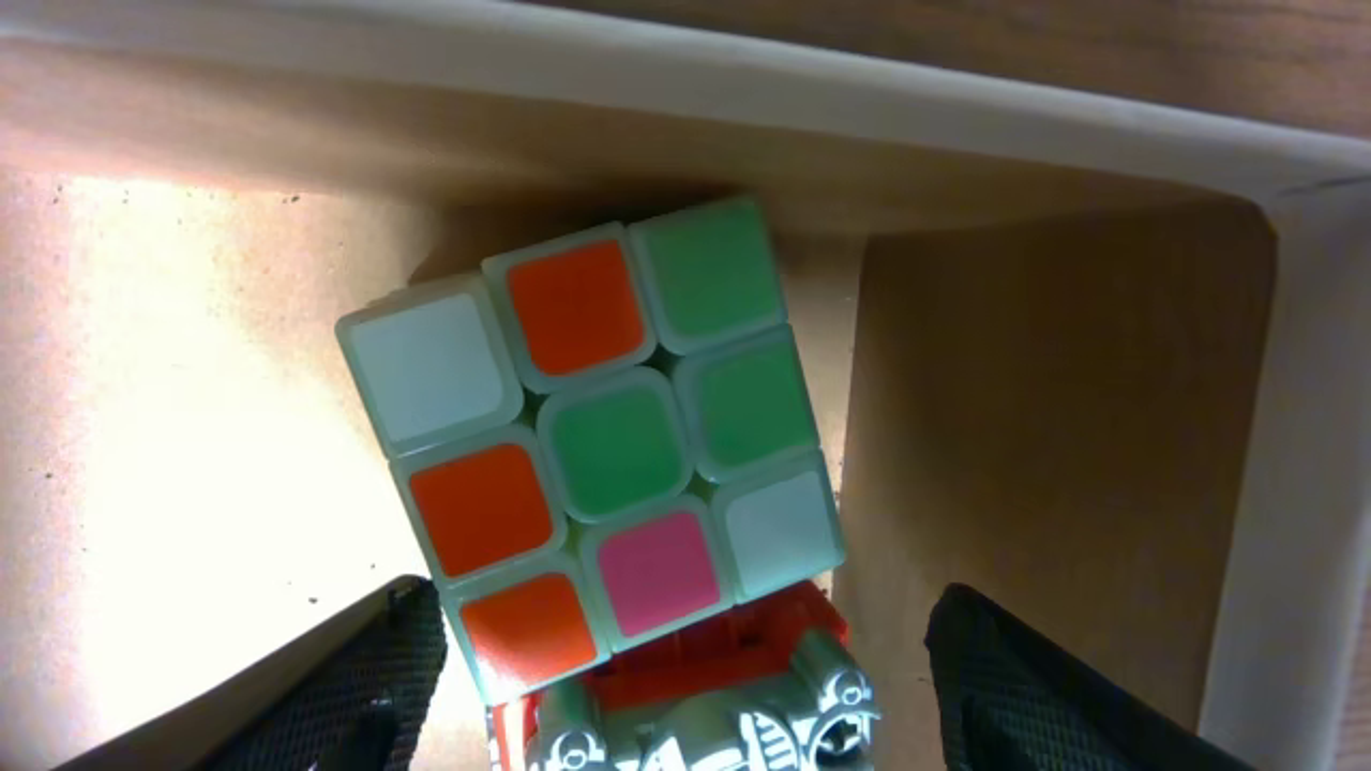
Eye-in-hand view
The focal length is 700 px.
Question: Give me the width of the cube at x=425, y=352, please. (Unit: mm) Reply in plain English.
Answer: The cube at x=425, y=352: about 19 mm.

